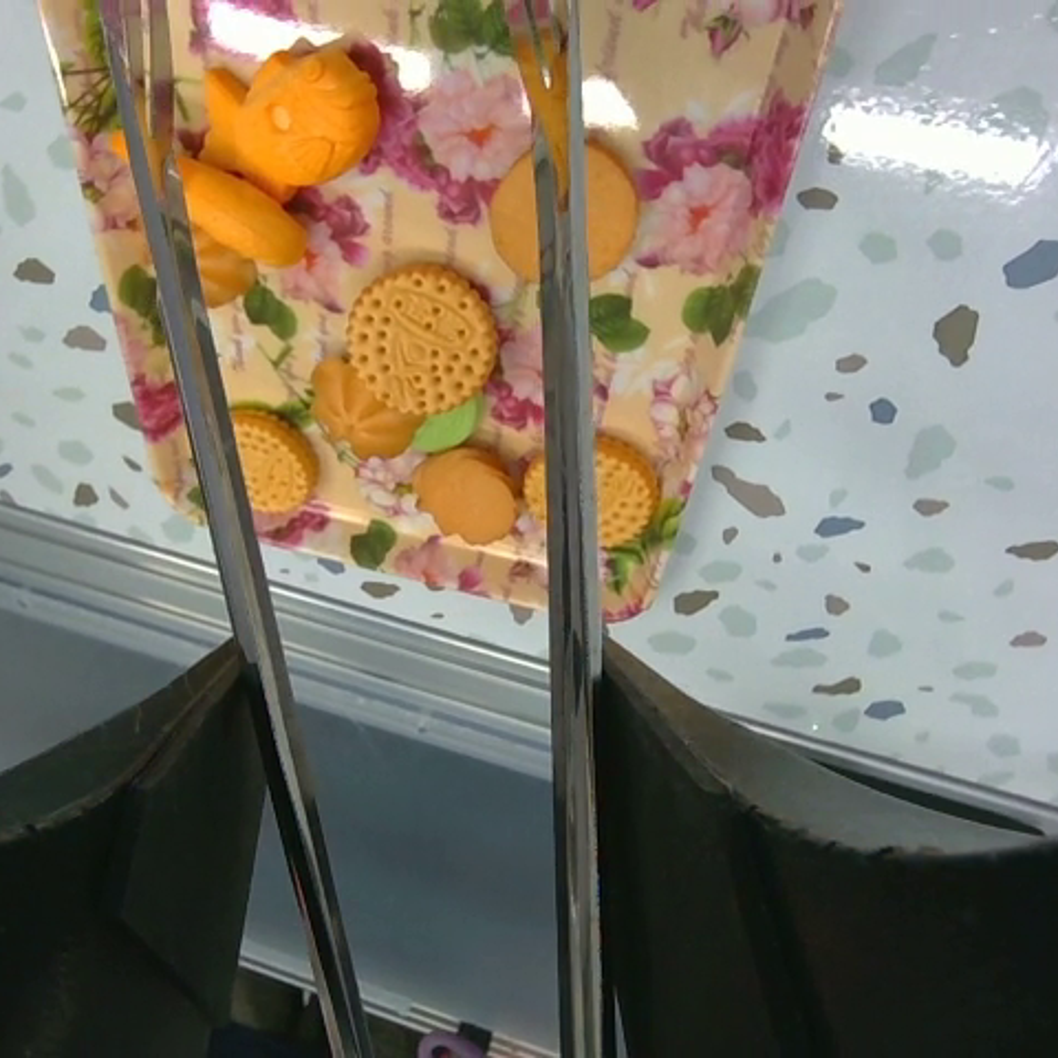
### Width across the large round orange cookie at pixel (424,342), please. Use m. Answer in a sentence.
The large round orange cookie at pixel (424,342) has a width of 0.046 m.

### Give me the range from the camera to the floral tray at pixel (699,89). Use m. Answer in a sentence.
In camera coordinates, the floral tray at pixel (699,89) has a depth of 0.222 m.

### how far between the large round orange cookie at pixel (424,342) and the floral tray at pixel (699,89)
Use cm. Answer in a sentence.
Taking depth into account, the large round orange cookie at pixel (424,342) and the floral tray at pixel (699,89) are 10.5 cm apart.

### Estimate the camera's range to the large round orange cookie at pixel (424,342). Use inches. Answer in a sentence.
The large round orange cookie at pixel (424,342) appears at a camera distance of 10.9 in.

